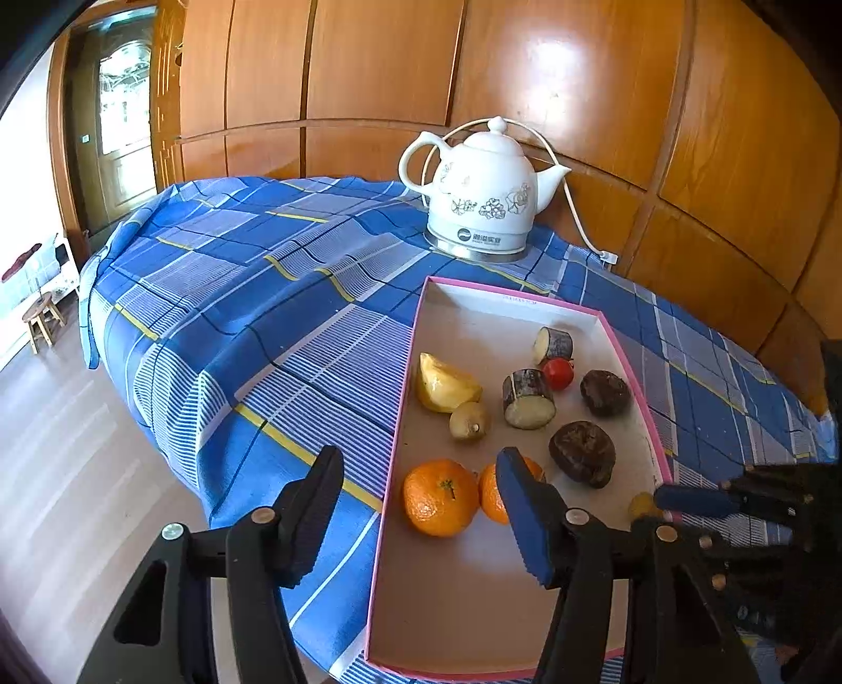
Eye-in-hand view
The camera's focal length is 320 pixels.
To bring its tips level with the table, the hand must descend 6 centimeters.
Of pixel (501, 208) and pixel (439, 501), pixel (501, 208) is higher.
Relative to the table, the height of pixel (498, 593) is 0 centimeters.
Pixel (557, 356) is 2 centimeters above the table.
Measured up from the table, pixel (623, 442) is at 0 centimeters.
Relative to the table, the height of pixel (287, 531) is 10 centimeters.
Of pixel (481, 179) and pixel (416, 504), pixel (416, 504) is lower.
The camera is 18 centimeters above the table.
